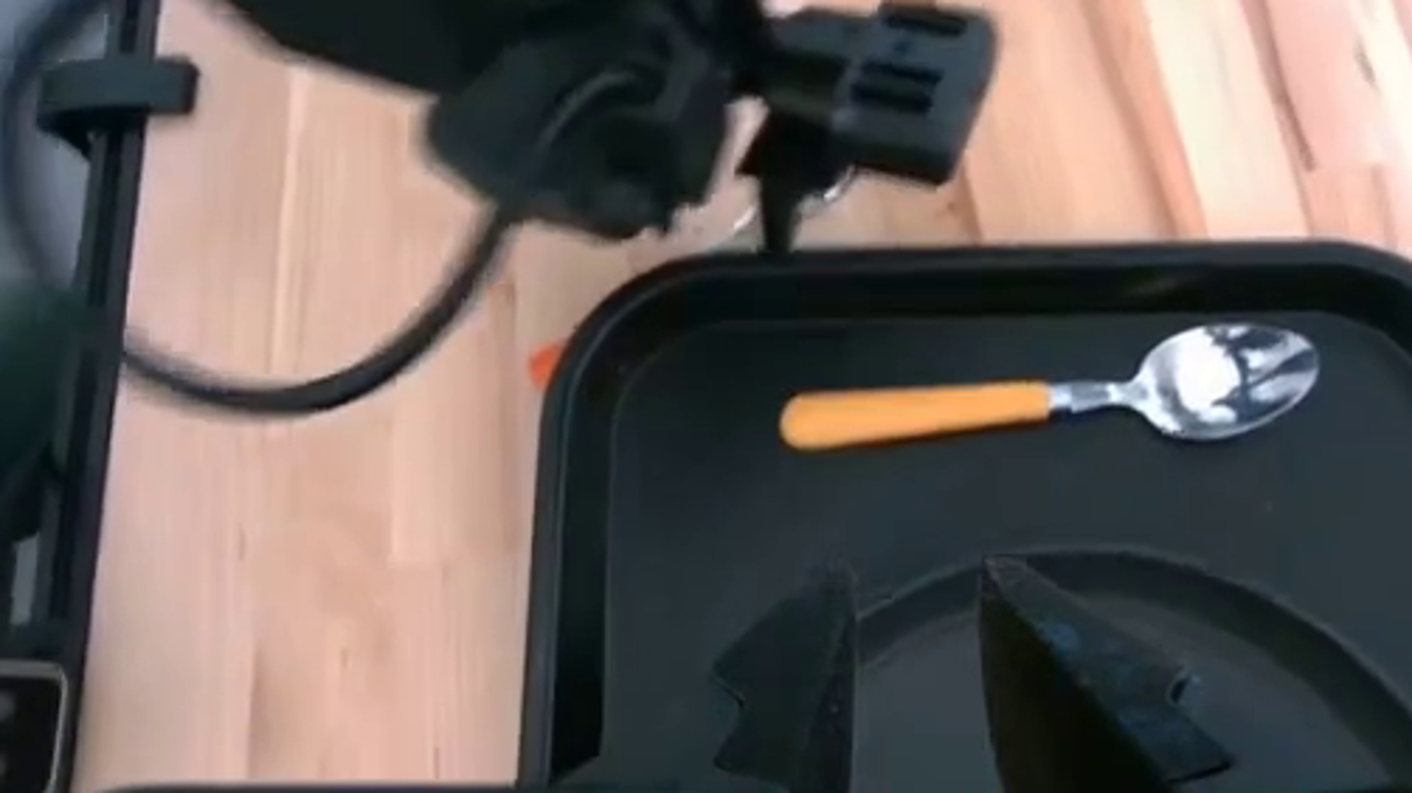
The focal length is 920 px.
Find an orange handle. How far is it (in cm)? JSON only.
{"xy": [893, 414], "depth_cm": 33.6}
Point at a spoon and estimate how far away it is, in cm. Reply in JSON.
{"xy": [1230, 372], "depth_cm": 34.3}
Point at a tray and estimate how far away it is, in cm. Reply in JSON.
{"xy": [1362, 527], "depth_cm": 33.2}
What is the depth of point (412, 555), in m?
0.326
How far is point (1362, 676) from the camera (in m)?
0.293
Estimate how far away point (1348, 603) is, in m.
0.324
